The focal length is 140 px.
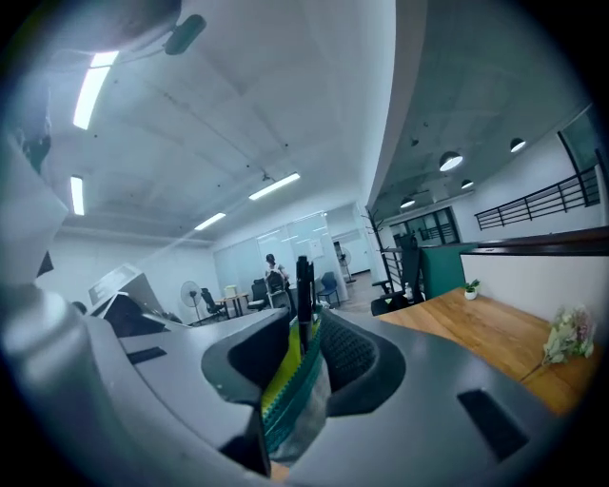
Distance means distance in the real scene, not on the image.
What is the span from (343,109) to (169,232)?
19.792 feet

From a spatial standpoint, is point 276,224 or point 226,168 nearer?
point 226,168

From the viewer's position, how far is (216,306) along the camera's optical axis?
13.290ft

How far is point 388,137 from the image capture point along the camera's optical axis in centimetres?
116.4

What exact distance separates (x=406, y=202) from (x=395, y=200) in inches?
16.14

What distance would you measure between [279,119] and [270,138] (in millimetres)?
474

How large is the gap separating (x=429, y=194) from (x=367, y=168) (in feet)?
12.359

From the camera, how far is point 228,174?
3.265 metres

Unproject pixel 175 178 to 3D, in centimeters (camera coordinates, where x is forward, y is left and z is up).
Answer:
(269.6, 318.0, 155.0)

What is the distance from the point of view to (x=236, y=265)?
4485mm

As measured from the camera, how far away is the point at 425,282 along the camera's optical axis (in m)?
1.144

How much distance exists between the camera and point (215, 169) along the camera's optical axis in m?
2.974

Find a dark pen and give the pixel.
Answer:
(303, 284)

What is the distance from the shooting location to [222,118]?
1.867 meters

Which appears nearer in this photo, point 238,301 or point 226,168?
point 226,168

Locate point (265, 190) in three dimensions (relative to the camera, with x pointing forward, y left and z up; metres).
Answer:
(3.053, 0.844, 1.117)

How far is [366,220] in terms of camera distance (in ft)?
10.778

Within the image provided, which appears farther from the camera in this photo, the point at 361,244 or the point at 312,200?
the point at 361,244
